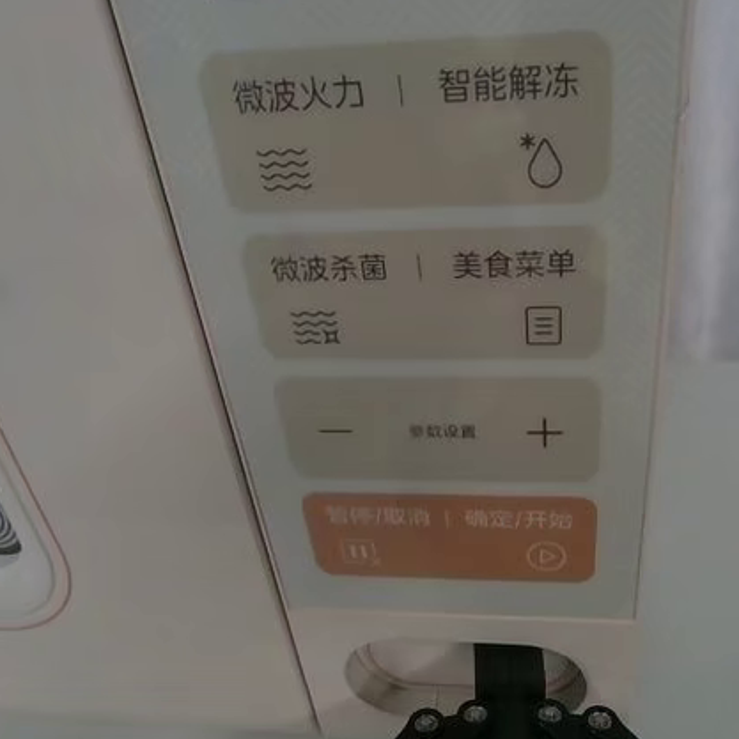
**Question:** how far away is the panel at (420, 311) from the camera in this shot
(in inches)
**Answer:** About 4.5 in.

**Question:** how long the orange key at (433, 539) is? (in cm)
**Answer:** 5.8 cm, roughly.

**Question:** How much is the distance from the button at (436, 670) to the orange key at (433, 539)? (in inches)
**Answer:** Around 2.0 in, point to point.

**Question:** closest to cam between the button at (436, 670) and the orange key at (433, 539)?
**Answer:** The orange key, by the look of it.

